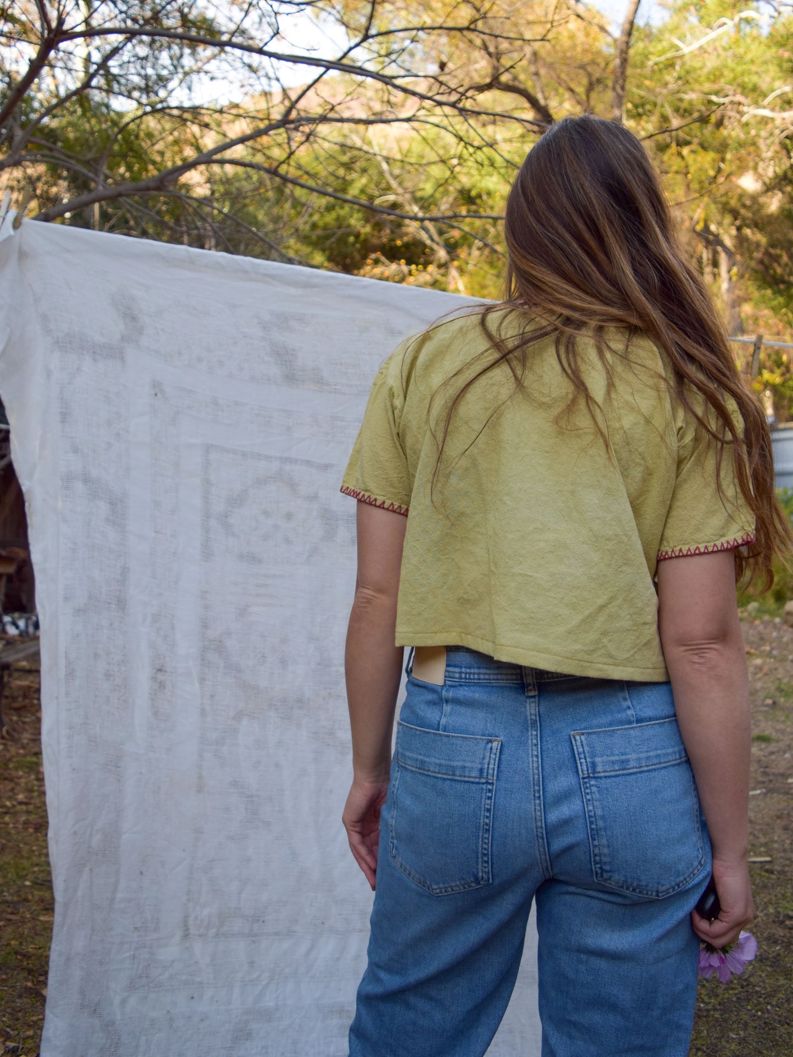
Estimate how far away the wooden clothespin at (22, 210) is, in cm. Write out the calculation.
Endpoints: (30, 184), (14, 230)
Real size ≈ 9.3 cm
Size in the image = √((30 - 14)² + (230 - 184)²) = 49 px
Focal length ≈ 910 px
Distance from the camera = focal length × real size / size in the image = 910 × 9.3 / 49 = 172.7 cm
